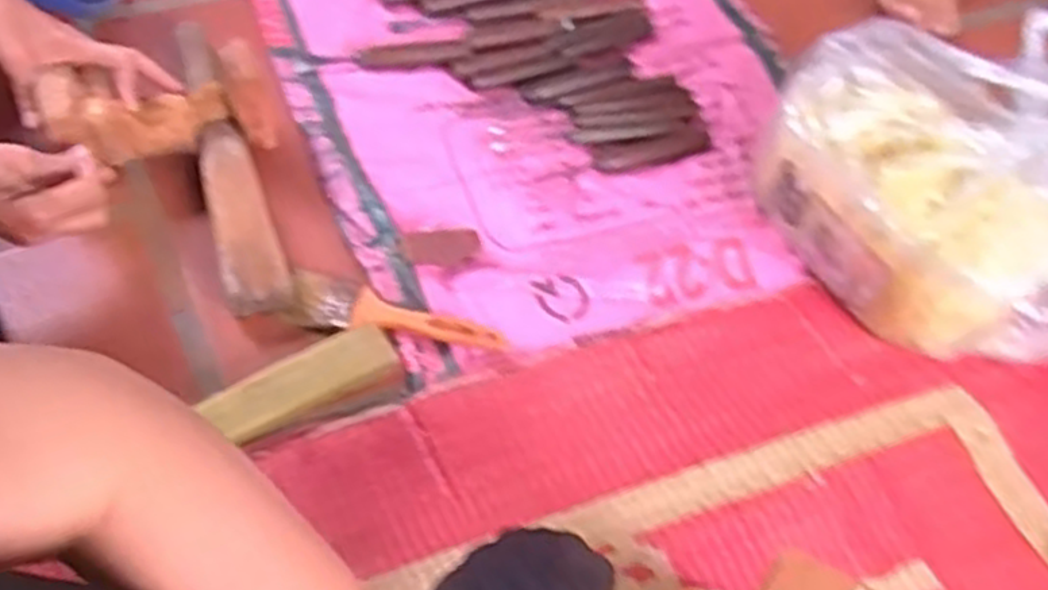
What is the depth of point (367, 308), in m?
0.74
